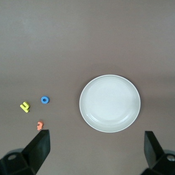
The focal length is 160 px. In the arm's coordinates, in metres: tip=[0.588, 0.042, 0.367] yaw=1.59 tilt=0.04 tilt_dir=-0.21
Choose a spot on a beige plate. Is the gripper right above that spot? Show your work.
Beige plate: pixel (110, 104)
Where the gripper would land: (105, 77)
Gap right in the picture ≈ 0.014 m
Gap up in the picture ≈ -0.094 m
Picture right, in the arm's axes = (cos(yaw), sin(yaw)) = (cos(1.59), sin(1.59)) = (-0.019, 1.000)
Picture up, in the arm's axes = (-sin(yaw), cos(yaw)) = (-1.000, -0.019)
Move = gap right · picture right + gap up · picture up = 0.014 · (-0.019, 1.000) + (-0.094) · (-1.000, -0.019) = (0.094, 0.016) m
Target = tip + move = (0.588, 0.042) + (0.094, 0.016) = (0.682, 0.058) m
Length of the move = √(0.094² + 0.016²) = 0.095 m
Lined up (within 0.02 m)? 0.095 ≥ 0.02, so no
